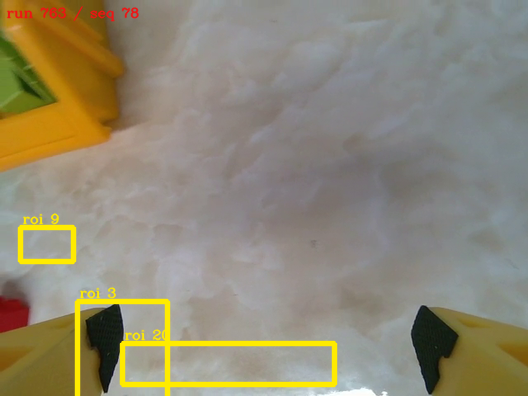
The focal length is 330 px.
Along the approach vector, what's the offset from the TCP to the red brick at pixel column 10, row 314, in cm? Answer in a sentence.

It's 9.1 centimeters.

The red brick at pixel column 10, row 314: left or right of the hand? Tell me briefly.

Left.

